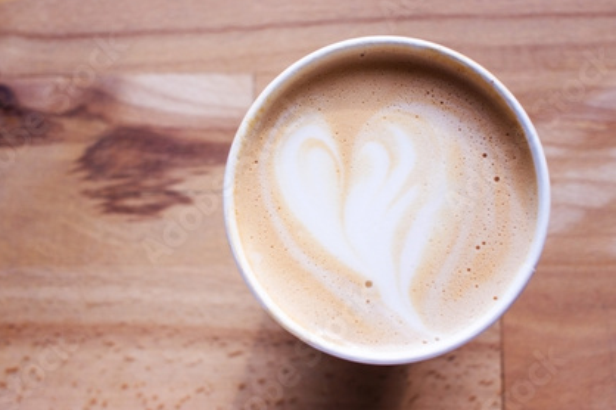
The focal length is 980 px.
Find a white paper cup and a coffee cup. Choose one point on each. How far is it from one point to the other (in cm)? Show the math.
White paper cup: at (469, 75), depth ≈ 27.3 cm
Coffee cup: at (386, 199), depth ≈ 27.3 cm
Difference across the image ≈ 4.2 cm
Depth difference = 27.3 − 27.3 = 0.0 cm
Total distance = √(difference across the image² + depth difference²) = √(4.2² + 0.0²) = 4.2 cm
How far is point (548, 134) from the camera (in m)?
0.313
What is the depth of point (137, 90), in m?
0.327
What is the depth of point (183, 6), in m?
0.329
